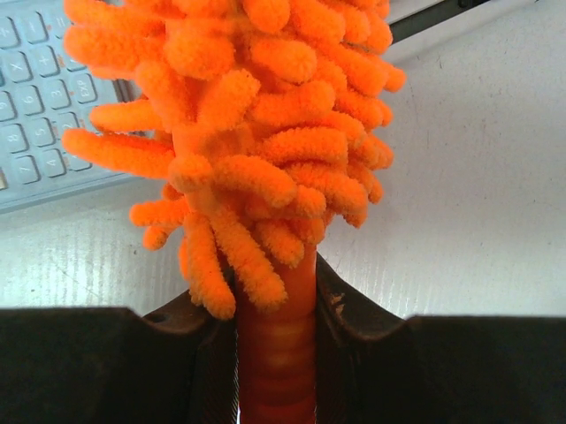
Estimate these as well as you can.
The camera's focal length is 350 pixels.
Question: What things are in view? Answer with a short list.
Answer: Orange duster, keyboard, black gripper fingers, dark bar, pale tabletop

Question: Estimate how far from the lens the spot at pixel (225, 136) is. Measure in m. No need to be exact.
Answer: Approximately 0.08 meters.

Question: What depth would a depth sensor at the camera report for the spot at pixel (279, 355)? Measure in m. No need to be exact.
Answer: Approximately 0.10 meters.

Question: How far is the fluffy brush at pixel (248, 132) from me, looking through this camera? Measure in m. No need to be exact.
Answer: Approximately 0.08 meters.

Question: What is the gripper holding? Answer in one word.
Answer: Duster

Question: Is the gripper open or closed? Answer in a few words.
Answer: Closed around an object

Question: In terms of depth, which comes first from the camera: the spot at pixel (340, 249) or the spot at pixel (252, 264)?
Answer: The spot at pixel (252, 264).

